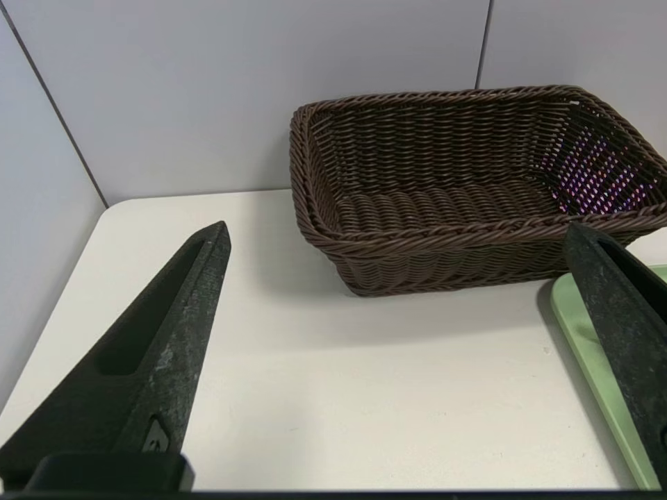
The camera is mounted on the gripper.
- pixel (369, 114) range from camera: 43.2 cm
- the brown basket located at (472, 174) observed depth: 47.7 cm
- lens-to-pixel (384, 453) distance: 29.9 cm
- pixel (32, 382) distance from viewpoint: 35.9 cm
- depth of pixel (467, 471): 28.7 cm
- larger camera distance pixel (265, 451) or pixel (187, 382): pixel (265, 451)
